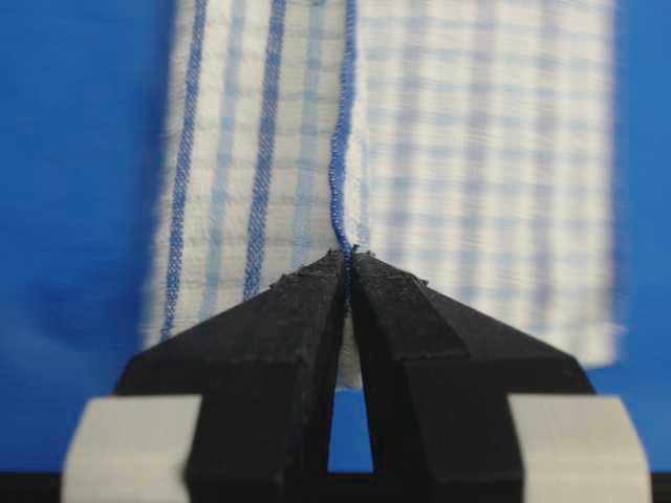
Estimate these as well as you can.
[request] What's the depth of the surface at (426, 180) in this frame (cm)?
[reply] 25
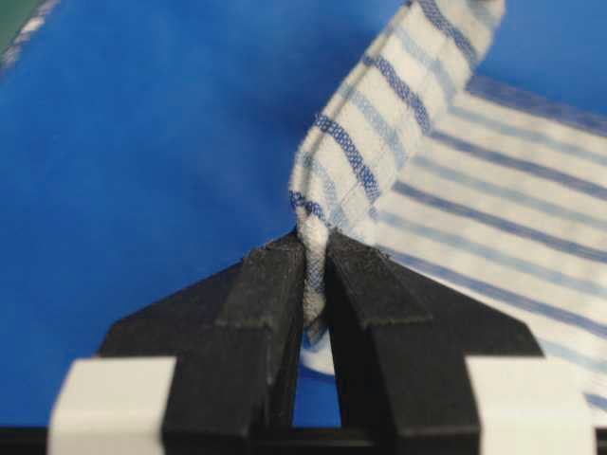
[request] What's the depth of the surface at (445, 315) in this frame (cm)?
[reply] 8
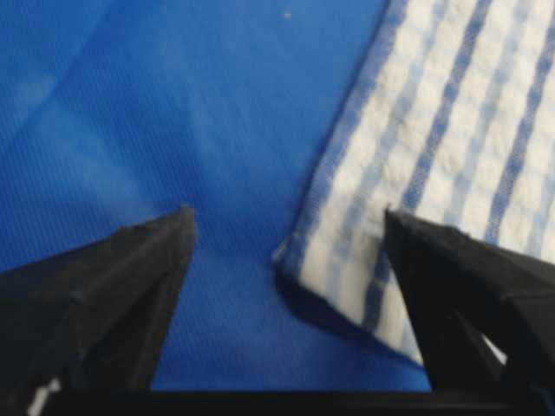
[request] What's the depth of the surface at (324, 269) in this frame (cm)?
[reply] 16
